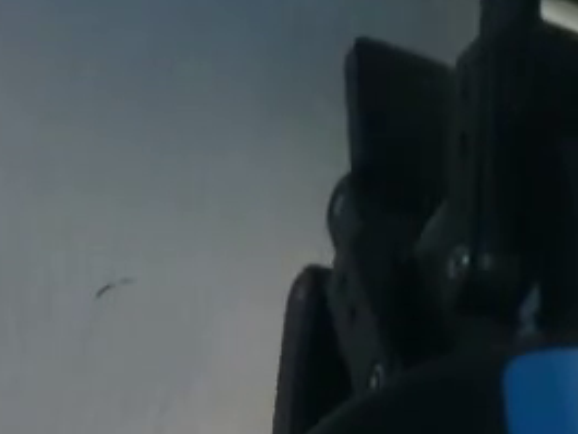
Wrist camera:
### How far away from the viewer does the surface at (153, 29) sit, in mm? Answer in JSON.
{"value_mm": 518}

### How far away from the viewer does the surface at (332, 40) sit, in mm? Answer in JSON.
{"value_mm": 518}

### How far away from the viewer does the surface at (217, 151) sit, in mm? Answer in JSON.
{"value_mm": 521}

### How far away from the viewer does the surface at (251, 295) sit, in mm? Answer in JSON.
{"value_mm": 525}

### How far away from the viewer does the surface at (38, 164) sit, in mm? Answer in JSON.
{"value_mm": 522}

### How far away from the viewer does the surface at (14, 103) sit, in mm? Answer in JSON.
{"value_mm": 521}

